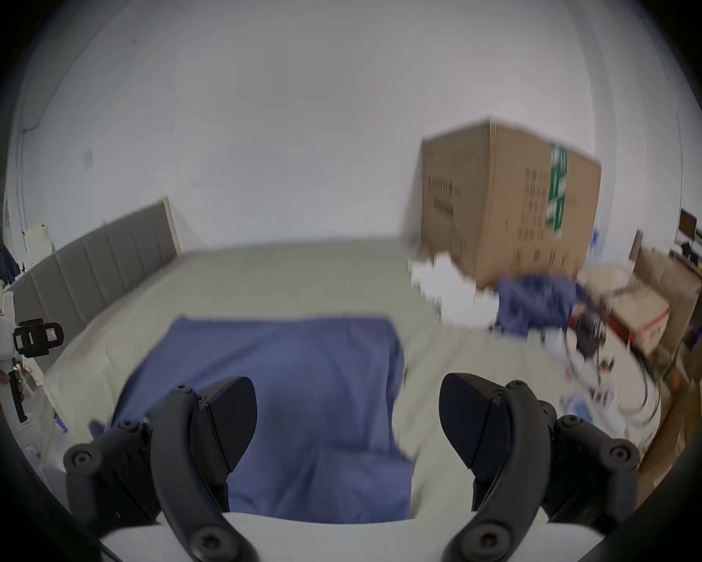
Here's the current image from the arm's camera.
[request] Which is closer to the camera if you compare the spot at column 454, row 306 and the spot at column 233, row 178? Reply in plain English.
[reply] From the camera's viewpoint, the closer of the spot at column 454, row 306 and the spot at column 233, row 178 is the spot at column 454, row 306.
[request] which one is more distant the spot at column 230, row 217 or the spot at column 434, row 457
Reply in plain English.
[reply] When the spot at column 230, row 217 and the spot at column 434, row 457 are compared by camera distance, the farther is the spot at column 230, row 217.
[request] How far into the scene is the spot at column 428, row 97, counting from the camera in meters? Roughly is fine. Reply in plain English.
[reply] The distance from the camera to the spot at column 428, row 97 comes out to 0.79 m.
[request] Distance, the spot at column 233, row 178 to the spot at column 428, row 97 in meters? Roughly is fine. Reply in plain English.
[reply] Measured in 3D, the distance from the spot at column 233, row 178 to the spot at column 428, row 97 is 1.08 m.
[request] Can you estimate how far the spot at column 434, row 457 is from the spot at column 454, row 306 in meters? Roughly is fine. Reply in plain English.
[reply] The straight-line distance between the spot at column 454, row 306 and the spot at column 434, row 457 is 0.36 m.
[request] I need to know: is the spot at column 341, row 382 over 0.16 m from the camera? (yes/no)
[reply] yes
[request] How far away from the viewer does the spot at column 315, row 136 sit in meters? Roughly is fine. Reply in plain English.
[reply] The camera is separated from the spot at column 315, row 136 by 0.91 m.
